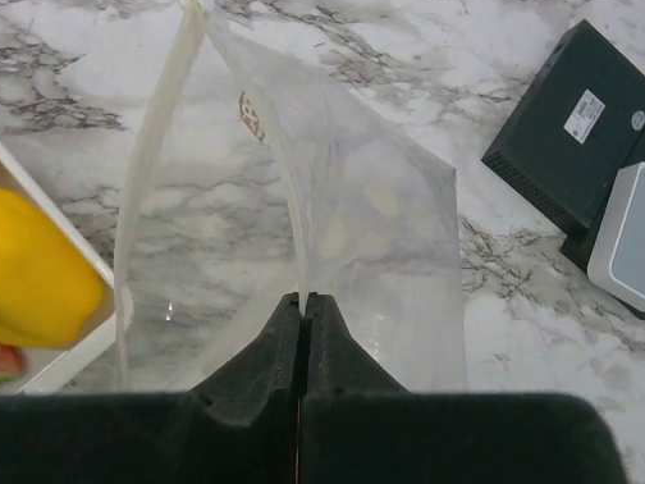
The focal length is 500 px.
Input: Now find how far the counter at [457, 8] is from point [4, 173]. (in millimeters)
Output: ~367 millimeters.
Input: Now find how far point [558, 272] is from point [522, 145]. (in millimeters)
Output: ~111 millimeters.
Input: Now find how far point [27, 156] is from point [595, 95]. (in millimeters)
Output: ~438 millimeters.
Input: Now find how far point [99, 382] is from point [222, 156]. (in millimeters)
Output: ~168 millimeters.
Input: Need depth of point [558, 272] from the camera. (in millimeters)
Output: ~413 millimeters.
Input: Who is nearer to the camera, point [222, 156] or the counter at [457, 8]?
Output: Point [222, 156].
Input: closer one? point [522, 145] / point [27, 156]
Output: Point [27, 156].
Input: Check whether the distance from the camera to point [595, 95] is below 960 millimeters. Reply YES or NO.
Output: YES.
